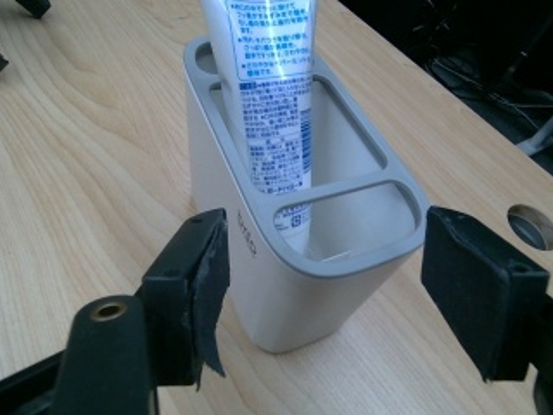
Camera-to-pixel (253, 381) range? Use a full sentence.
Relative to the camera, pixel (253, 381) sits at a depth of 21.3 centimeters.
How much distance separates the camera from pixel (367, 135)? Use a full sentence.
In camera coordinates, pixel (367, 135) has a depth of 18.5 centimeters.
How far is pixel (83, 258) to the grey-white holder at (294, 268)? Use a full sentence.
The distance of pixel (83, 258) from the grey-white holder at (294, 268) is about 16.6 centimeters.
